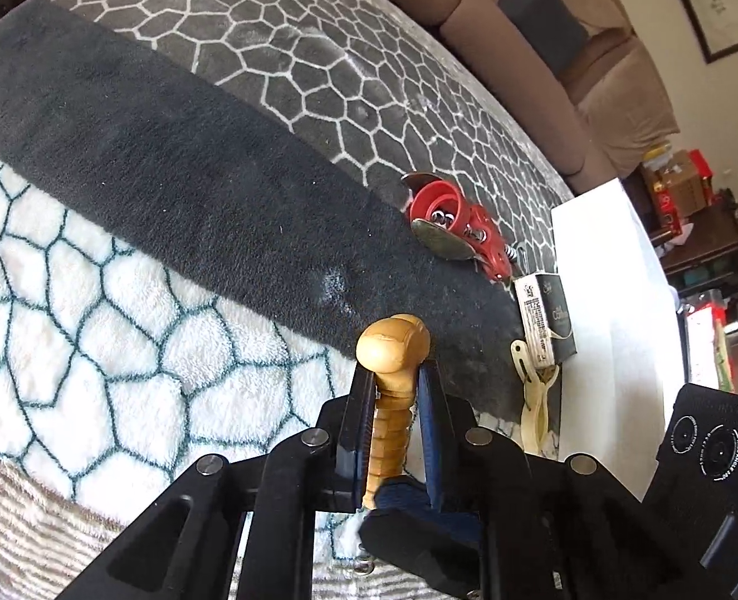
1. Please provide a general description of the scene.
The photograph shows an indoor living space viewed from above, with a black gripper in the foreground over patterned, soft-looking fabric or rugs. A red object with metal parts, a small box and a cream-coloured implement lie near a white surface. A brown sofa and assorted household items are visible in the background.
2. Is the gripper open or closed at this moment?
Closed around an object
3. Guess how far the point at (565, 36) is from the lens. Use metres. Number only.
0.783
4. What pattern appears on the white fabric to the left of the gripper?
The white fabric bears a network of teal lines forming irregular, cell-like shapes.
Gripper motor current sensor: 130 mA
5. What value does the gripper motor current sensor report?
The gripper motor current sensor reports 130 mA.
